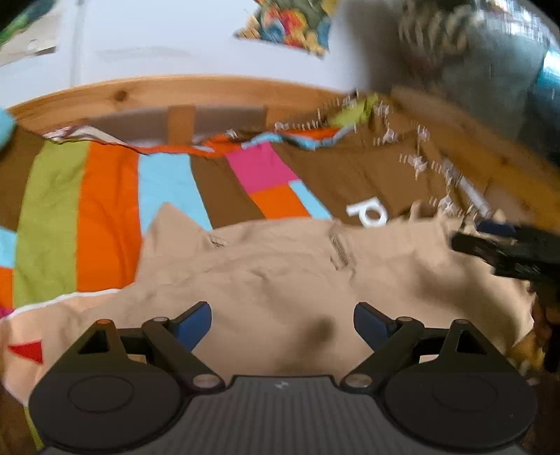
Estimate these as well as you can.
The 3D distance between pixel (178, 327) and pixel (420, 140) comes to 51.8 cm.
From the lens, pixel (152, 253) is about 22.4 cm away.
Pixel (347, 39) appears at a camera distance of 49.5 cm.
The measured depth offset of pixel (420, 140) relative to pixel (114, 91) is 14.3 cm.
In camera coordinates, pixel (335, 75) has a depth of 54.9 cm.
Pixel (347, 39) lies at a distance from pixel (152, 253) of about 65.8 cm.
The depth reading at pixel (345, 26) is 46.7 cm.
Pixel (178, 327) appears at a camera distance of 10.3 cm.
